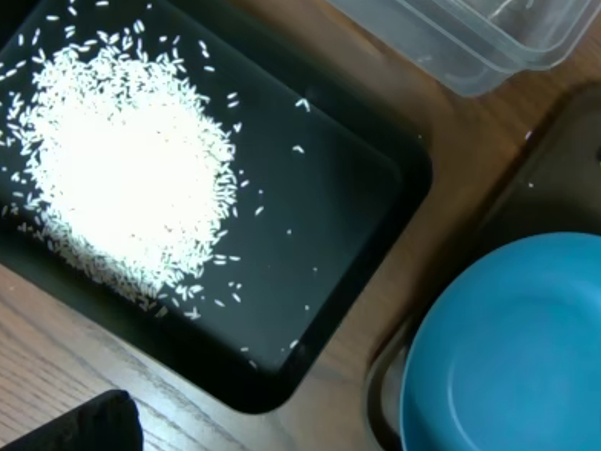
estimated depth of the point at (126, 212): 0.324 metres
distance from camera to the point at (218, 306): 0.321 metres
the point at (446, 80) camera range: 0.326 metres
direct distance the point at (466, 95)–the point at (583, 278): 0.146 metres
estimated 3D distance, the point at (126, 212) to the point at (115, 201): 0.009 metres
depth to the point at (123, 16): 0.331 metres
